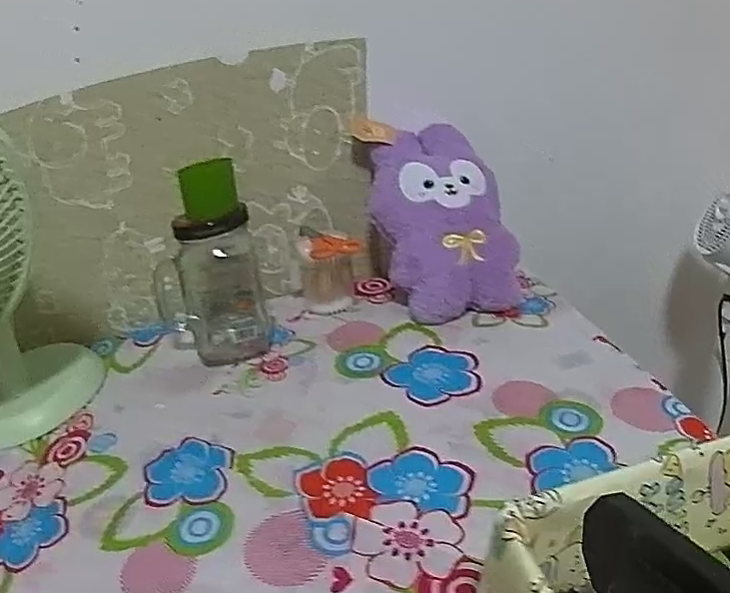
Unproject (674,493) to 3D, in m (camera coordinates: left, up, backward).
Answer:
(-0.144, -0.088, -0.250)

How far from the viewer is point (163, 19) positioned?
57.0cm

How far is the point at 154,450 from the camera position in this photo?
46.2cm

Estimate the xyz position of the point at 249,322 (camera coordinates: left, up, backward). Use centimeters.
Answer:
(10.7, -2.2, -56.2)

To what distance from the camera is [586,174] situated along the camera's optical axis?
74.9 centimetres

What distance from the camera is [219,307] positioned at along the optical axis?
54.3 centimetres

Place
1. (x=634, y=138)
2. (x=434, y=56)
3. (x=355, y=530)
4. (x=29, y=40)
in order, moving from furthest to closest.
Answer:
(x=634, y=138) → (x=434, y=56) → (x=29, y=40) → (x=355, y=530)

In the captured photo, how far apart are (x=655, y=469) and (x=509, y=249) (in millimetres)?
395

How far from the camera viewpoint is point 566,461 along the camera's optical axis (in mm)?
395

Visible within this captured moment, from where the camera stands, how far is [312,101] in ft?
2.11

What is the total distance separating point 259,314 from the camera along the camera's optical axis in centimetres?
57.0

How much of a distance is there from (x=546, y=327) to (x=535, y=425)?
0.16 meters

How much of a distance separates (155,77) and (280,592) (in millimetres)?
513

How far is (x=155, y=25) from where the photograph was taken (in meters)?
0.57

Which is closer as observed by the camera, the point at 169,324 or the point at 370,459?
the point at 370,459

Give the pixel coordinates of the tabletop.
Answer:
(273, 450)

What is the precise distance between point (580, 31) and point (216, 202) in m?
0.47

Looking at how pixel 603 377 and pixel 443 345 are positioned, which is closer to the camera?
pixel 603 377
